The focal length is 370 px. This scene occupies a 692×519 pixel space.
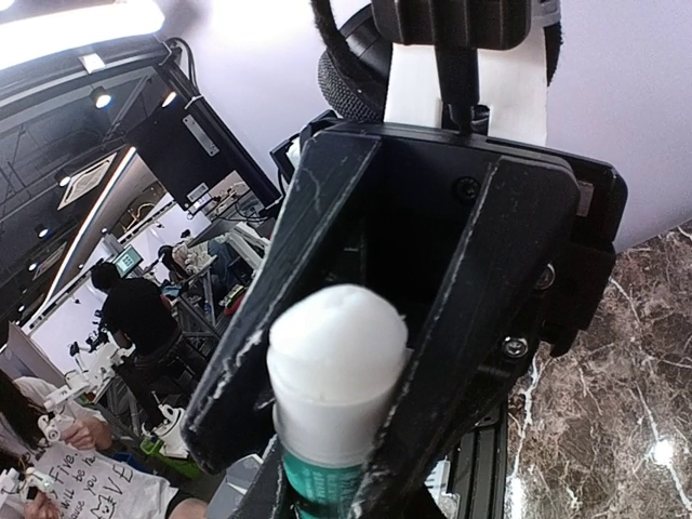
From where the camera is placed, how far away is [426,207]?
0.307 ft

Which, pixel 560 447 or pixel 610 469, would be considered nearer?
pixel 610 469

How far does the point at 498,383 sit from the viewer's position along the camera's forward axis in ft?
0.262

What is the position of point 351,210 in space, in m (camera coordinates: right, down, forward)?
(0.004, -0.011, 0.083)

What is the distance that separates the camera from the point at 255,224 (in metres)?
0.955

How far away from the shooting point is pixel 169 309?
254.9 centimetres

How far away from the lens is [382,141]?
9.0cm

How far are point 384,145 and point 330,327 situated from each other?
5.7 cm

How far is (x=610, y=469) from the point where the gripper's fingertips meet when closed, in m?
0.391

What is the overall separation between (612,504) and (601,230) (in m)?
0.371

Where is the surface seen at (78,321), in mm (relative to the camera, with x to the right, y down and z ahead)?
(-2185, 521, 2595)

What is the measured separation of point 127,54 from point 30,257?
14.860 feet

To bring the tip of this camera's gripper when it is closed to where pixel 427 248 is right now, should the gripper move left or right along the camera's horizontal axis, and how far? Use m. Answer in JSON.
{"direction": "right", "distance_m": 0.024}

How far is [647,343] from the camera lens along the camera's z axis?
35.7 centimetres

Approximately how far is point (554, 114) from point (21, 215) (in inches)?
185.47

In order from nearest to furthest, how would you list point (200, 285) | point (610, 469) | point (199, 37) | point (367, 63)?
point (367, 63) < point (610, 469) < point (199, 37) < point (200, 285)

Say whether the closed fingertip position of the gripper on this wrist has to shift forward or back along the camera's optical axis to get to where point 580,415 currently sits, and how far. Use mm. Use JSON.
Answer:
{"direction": "forward", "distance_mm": 266}

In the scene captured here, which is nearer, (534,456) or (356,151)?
(356,151)

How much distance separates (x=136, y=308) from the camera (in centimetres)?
235.1

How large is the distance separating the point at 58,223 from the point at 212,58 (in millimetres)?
4712

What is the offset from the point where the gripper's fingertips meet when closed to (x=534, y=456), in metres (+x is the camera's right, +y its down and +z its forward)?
(0.239, 0.185, 0.267)

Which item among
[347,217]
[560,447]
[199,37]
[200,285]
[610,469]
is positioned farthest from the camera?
[200,285]

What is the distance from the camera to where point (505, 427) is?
0.423 metres

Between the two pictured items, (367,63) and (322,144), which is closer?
(322,144)

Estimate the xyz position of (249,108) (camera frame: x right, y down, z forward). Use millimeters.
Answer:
(-156, -272, 617)

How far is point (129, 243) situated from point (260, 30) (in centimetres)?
331.3

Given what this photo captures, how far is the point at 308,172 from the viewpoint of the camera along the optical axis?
0.086 meters
